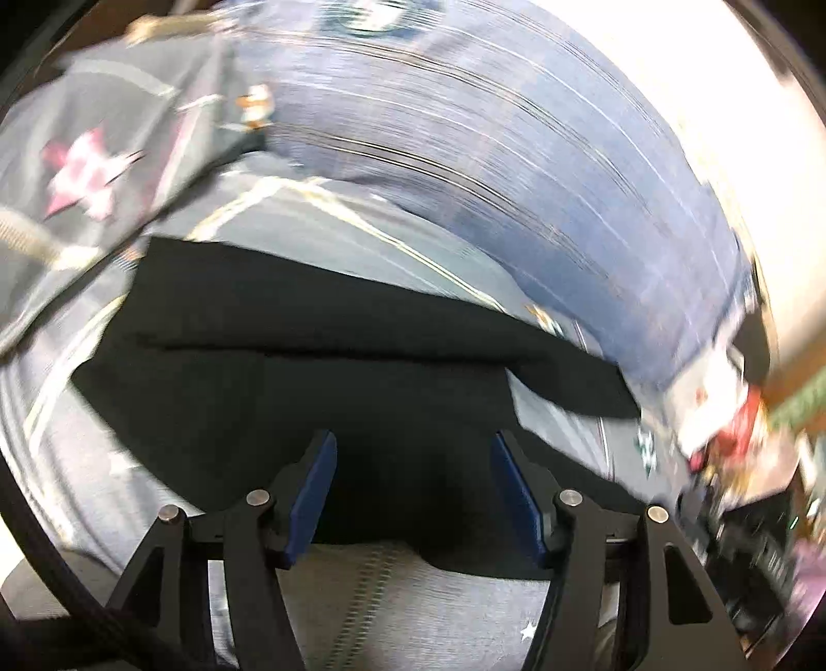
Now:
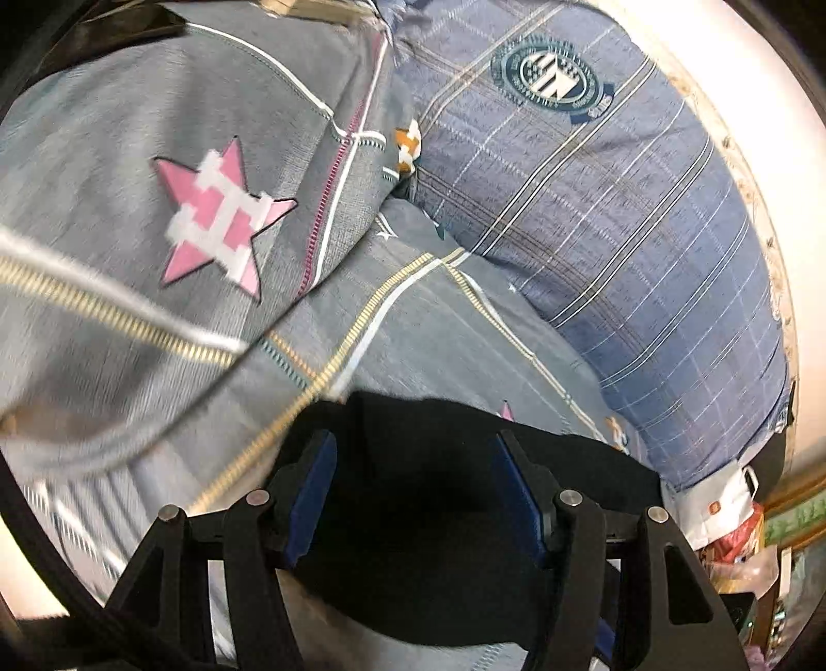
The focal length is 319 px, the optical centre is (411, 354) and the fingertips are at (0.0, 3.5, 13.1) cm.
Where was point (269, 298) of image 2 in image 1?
[121, 219]
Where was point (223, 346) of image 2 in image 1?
[84, 254]
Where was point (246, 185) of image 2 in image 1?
[106, 151]
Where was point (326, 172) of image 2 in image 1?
[170, 132]
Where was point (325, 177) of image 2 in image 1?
[169, 135]
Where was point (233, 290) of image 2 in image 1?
[93, 217]
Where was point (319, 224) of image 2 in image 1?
[164, 167]
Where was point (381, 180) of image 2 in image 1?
[227, 133]
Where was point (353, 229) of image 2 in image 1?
[194, 166]
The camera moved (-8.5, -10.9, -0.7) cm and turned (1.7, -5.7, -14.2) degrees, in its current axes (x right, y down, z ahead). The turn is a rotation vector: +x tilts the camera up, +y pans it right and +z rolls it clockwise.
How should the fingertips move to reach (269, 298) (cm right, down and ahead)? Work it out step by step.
Same point in image 1: (121, 219)
Lens distortion: too large to triangulate
Depth by eye ≈ 17.1 cm
Right of the camera ≈ -8.3 cm
Down from the camera ≈ -3.3 cm
From the fingertips = (right, down, depth) - fingertips = (-8.3, -3.3, 17.1) - (0.0, 3.5, 13.1) = (-8.3, -6.8, 4.0) cm
If I closed now, would that point be between the fingertips? no
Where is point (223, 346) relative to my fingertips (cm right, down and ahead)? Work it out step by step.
Same point in image 1: (84, 254)
Lens distortion: too large to triangulate
Depth by eye ≈ 14.6 cm
Right of the camera ≈ -9.9 cm
Down from the camera ≈ -0.4 cm
From the fingertips = (right, down, depth) - fingertips = (-9.9, -0.4, 14.6) - (0.0, 3.5, 13.1) = (-9.9, -3.9, 1.5) cm
If I closed now, would that point be between the fingertips? no
